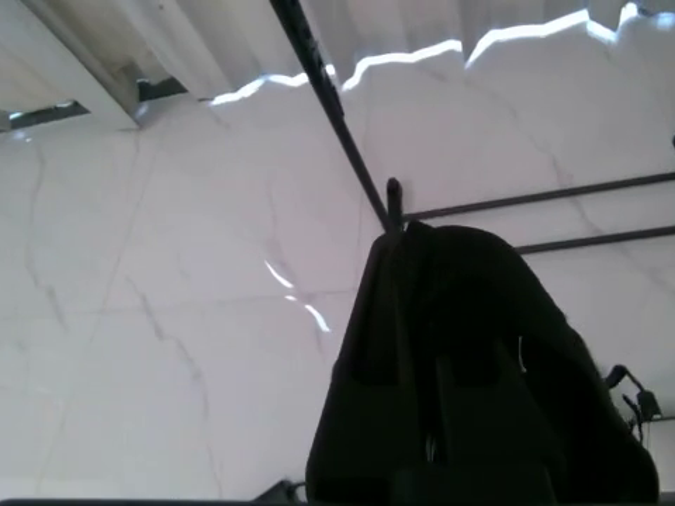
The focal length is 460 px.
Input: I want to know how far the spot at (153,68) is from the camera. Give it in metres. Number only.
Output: 1.73
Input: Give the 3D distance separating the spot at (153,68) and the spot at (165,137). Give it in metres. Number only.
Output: 0.28
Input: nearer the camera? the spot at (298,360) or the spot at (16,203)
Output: spot at (298,360)
